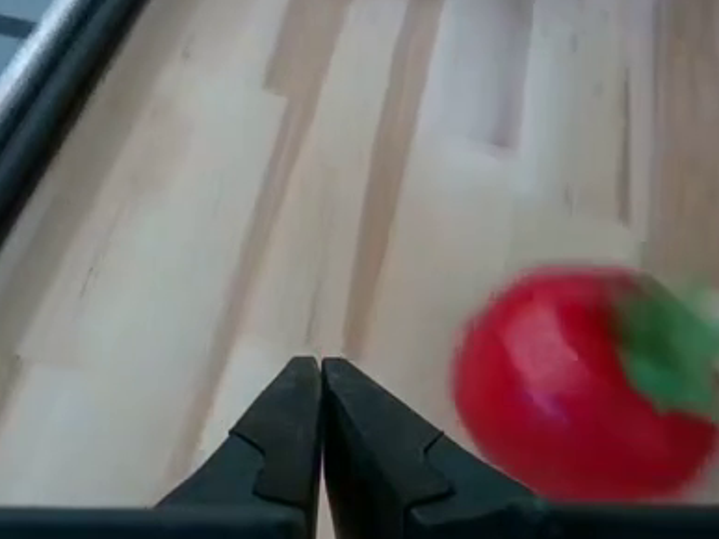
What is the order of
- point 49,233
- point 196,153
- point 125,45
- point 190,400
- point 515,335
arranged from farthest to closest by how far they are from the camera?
1. point 125,45
2. point 196,153
3. point 49,233
4. point 190,400
5. point 515,335

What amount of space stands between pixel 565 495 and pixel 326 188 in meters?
0.140

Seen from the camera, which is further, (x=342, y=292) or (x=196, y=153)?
(x=196, y=153)

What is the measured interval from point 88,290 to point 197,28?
14.5 cm

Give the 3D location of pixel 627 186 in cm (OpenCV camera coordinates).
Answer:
(10.7, -3.3, 26.4)

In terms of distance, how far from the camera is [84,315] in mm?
202

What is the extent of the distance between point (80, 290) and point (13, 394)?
0.140 feet

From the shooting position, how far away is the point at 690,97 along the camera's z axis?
0.971ft

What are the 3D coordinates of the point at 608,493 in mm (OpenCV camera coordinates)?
(59, 54, 152)

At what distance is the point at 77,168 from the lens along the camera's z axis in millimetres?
232

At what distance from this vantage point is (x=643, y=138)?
279mm

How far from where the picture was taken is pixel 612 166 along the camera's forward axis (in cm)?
26.8

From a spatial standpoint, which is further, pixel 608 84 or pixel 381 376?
pixel 608 84

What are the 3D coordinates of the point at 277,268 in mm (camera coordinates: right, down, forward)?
(-31, 0, 222)

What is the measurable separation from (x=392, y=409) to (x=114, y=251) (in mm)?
166

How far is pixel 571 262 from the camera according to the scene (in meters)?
0.241

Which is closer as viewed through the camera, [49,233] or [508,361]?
[508,361]

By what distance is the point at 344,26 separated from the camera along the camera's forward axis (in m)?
0.293

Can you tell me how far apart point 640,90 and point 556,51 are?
0.041 metres

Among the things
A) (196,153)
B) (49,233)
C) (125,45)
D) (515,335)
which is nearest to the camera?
(515,335)

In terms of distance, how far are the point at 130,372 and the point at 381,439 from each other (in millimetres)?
146

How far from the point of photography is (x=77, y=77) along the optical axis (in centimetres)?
24.1

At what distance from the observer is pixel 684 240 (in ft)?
0.832
